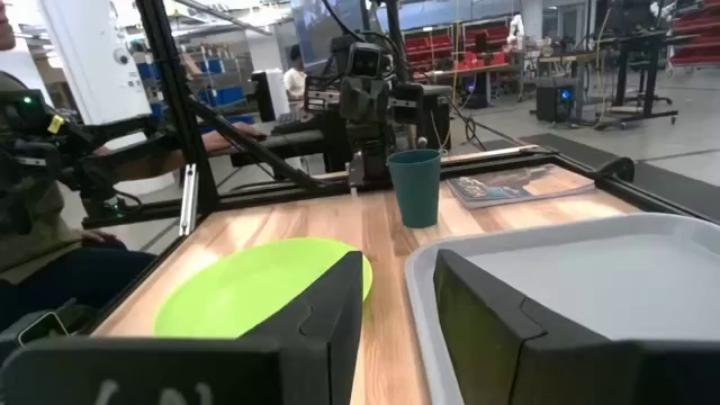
Q: Suppose the right side of the image were blacked out. Would the part of the tray seen at (x=621, y=271) be hidden?
[a] yes
[b] no
A: [a]
Q: Coming at the cup from the side opposite the gripper: is that from the left or right in the image?
[a] left
[b] right
A: [b]
Q: If you had to nudge the cup into the gripper's reach, which direction, right or left, in the camera frame would you nudge it?
[a] right
[b] left
A: [b]
